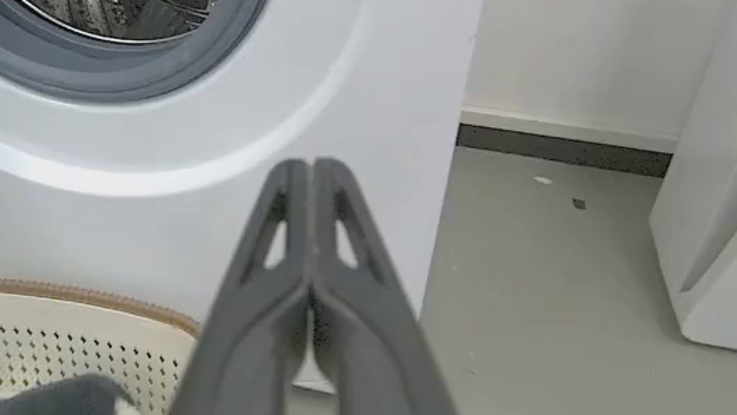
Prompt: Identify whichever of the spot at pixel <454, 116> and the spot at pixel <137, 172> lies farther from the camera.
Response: the spot at pixel <137, 172>

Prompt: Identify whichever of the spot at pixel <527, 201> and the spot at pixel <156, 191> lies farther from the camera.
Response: the spot at pixel <527, 201>

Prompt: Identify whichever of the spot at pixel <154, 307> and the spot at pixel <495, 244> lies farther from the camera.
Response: the spot at pixel <495, 244>

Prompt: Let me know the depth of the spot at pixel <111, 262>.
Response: approximately 60.7cm

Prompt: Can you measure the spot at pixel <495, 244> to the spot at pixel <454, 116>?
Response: approximately 48.6cm

